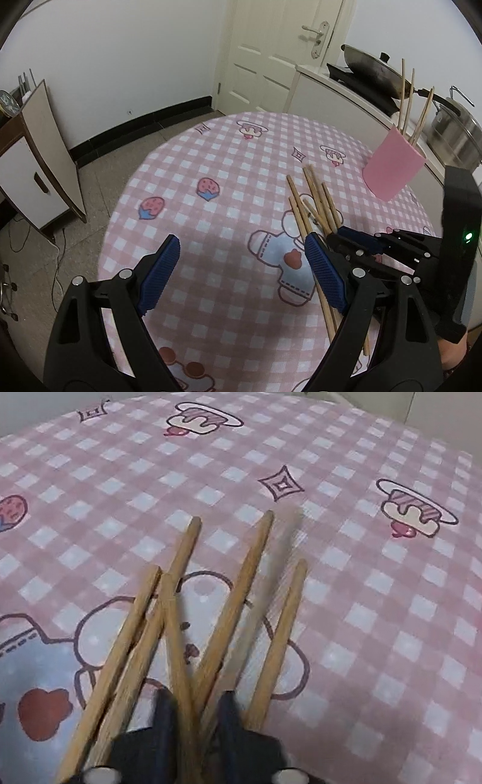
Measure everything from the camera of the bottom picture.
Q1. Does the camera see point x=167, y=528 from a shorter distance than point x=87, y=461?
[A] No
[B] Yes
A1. B

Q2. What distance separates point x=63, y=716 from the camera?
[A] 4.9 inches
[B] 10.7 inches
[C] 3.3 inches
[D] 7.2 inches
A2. A

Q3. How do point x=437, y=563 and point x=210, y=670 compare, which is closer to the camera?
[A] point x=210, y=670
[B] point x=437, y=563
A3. A

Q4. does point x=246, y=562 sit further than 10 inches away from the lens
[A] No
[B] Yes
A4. A

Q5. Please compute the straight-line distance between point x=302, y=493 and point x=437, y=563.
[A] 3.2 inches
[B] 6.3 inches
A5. A

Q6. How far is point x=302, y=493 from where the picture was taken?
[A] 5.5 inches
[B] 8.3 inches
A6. B

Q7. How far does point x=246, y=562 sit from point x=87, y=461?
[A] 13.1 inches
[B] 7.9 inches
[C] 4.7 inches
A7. C

